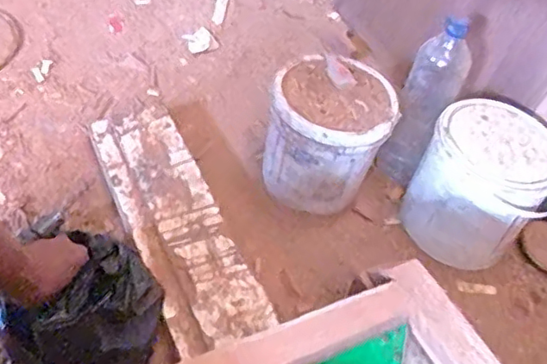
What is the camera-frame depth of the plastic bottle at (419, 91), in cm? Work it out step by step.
Opposite edges: (463, 17), (391, 178)
Real span across the line of sight ≈ 27.0 cm
Span in the image = sqrt((463 - 391)^2 + (178 - 17)^2) = 176 px
Focal length ≈ 590 px
Distance = focal length * real span / span in the image = 590 * 27.0 / 176 = 90.5 cm
